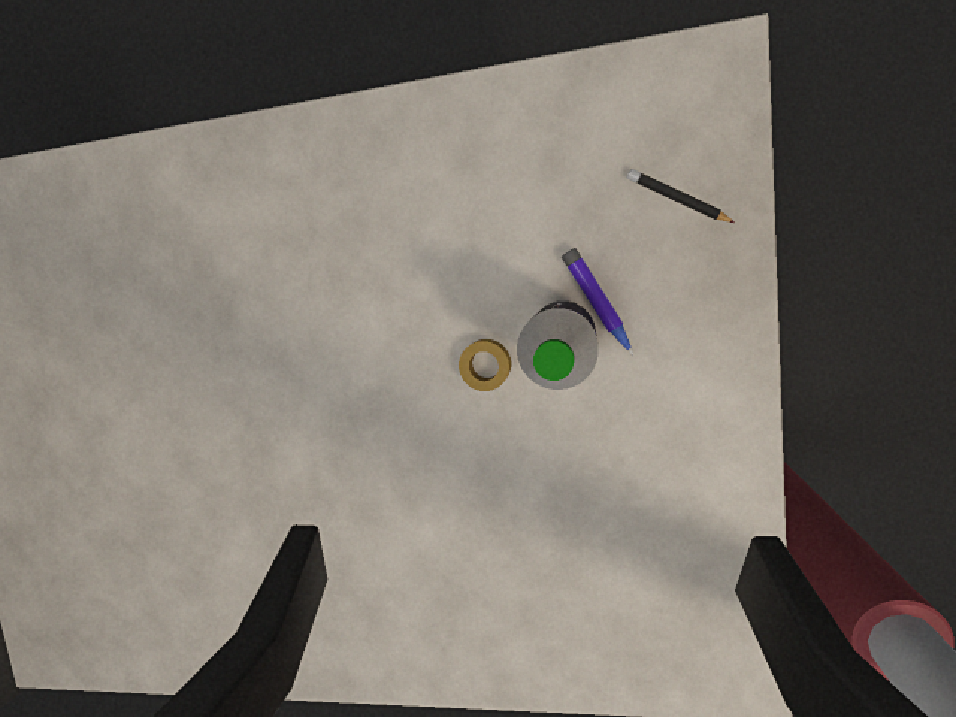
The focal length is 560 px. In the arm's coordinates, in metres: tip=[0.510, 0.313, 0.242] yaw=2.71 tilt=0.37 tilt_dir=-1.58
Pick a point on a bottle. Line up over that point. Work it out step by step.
Bottle: pixel (556, 351)
Spot straight below the gripper: (567, 361)
Offset right in the image ≈ -0.009 m
Offset up in the image ≈ 0.007 m
Image right, in the arm's axes = (cos(yaw), sin(yaw)) = (cos(2.71), sin(2.71)) = (-0.908, 0.418)
Image up, in the arm's axes = (-sin(yaw), cos(yaw)) = (-0.418, -0.908)
Move = offset right × image right + offset up × image up = -0.009 × (-0.908, 0.418) + 0.007 × (-0.418, -0.908) = (0.005, -0.010) m
Target = tip + move = (0.510, 0.313) + (0.005, -0.010) = (0.515, 0.303) m
Distance to move = √(0.005² + (-0.010)²) = 0.011 m
Lined up to begin with (within 0.02 m)? 0.011 < 0.02, so yes
